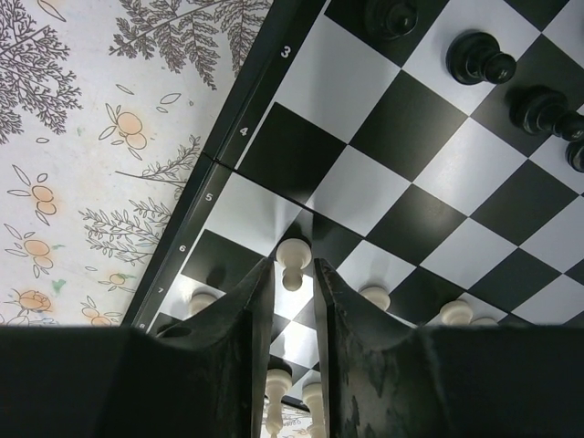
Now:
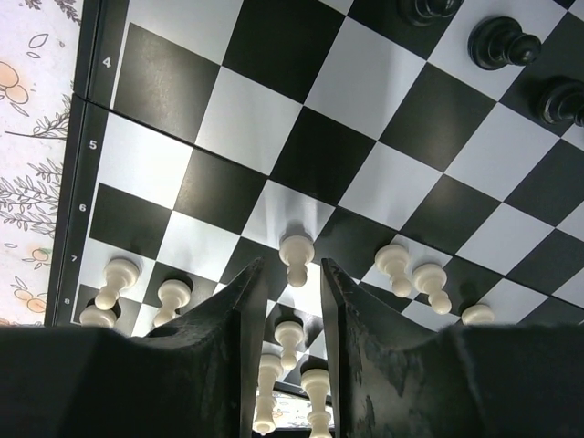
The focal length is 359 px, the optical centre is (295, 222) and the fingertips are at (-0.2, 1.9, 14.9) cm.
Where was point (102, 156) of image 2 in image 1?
[214, 207]
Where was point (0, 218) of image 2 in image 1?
[88, 244]
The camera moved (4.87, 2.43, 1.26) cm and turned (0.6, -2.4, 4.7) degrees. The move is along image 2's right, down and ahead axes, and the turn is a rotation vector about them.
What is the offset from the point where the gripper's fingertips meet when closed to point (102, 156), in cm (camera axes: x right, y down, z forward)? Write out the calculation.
Same point in image 1: (214, 207)
Lens distortion: small
With the camera's turn undone = (214, 207) rotated by (-0.6, 2.4, -4.7) degrees = (229, 217)
Shift in x = 229 - 102 = 127 px
Pixels from centre = 229 - 295 = -66 px
Depth = (focal length × move right - pixels from centre × move ahead) / shift = (359 × 4.87 - (-66) × 1.26) / 127 = (1748.33 - (-83.16)) / 127 = 1831.49 / 127 = 14.4 cm
Right of the camera = (x - centre x) × depth / focal length = (102 - 295) × 14.4 / 359 = -7.7 cm
Down from the camera = (y - centre y) × depth / focal length = (156 - 222) × 14.4 / 359 = -2.6 cm
Offset = (right, down, depth) - fingertips = (-7.7, -2.6, 14.4) - (-0.2, 1.9, 14.9) = (-7.5, -4.5, -0.5) cm
If I closed now, would that point be between the fingertips? no
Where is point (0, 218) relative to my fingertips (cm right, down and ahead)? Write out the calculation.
Same point in image 1: (88, 244)
Lens distortion: small
With the camera's turn undone = (88, 244) rotated by (-0.6, 2.4, -4.7) degrees = (110, 263)
Shift in x = 110 - 0 = 110 px
Pixels from centre = 110 - 295 = -185 px
Depth = (focal length × move right - pixels from centre × move ahead) / shift = (359 × 4.87 - (-185) × 1.26) / 110 = (1748.33 - (-233.1)) / 110 = 1981.43 / 110 = 18.0 cm
Right of the camera ≈ -15.0 cm
Down from the camera ≈ -0.2 cm
Offset = (right, down, depth) - fingertips = (-15.0, -0.2, 18.0) - (-0.2, 1.9, 14.9) = (-14.8, -2.1, 3.1) cm
If I closed now, would that point be between the fingertips? no
